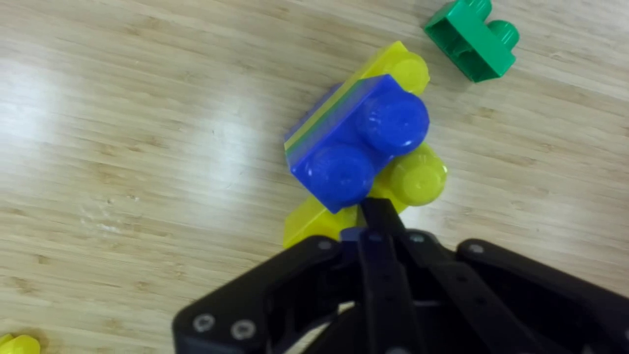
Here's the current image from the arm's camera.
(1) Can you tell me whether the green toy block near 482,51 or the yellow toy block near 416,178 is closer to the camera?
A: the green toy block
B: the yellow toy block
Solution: B
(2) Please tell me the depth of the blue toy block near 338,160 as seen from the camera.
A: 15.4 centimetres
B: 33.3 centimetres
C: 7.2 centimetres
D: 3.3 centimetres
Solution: A
